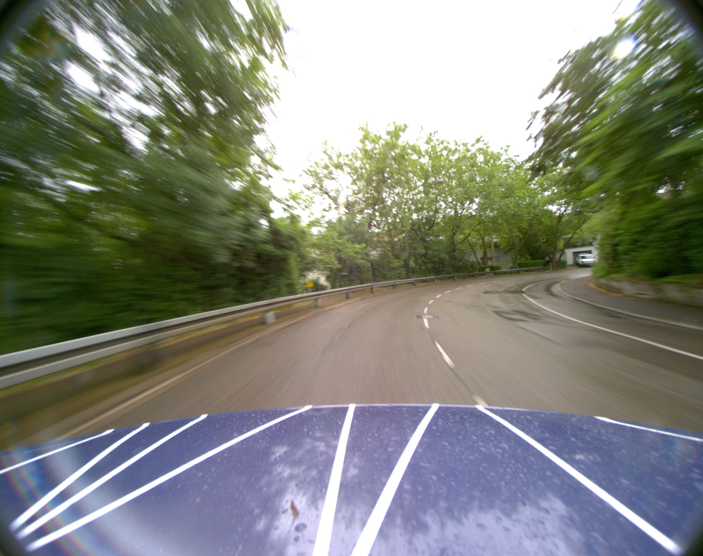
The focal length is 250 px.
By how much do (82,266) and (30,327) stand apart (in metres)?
1.40

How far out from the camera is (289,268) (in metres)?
13.0

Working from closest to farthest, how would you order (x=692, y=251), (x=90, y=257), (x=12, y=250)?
1. (x=12, y=250)
2. (x=90, y=257)
3. (x=692, y=251)

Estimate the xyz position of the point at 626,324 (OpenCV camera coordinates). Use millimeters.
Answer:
(8081, 1289, 7278)

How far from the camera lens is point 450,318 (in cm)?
912

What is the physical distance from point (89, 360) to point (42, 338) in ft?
12.7

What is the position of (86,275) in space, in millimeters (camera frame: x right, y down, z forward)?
(-5723, -115, 5293)

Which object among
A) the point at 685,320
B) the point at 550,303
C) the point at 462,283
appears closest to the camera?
the point at 685,320

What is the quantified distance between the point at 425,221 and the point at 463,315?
77.4ft

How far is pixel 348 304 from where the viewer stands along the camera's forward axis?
44.8 ft

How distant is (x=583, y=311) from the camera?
9.36 metres

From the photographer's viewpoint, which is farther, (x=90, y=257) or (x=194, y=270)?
(x=194, y=270)

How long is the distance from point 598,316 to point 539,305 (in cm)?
246

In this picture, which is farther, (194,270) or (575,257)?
(575,257)

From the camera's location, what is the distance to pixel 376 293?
18326 mm

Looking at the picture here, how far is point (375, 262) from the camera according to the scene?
89.0 ft

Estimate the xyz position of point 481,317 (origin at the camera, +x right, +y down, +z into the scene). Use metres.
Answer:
(4.72, 1.33, 9.05)

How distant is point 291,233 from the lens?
11.7 m

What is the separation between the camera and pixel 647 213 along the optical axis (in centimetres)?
978

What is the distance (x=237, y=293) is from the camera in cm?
1130

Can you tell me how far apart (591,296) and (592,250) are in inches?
1697

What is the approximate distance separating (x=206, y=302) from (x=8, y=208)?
6.03m

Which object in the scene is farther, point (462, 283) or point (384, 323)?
point (462, 283)
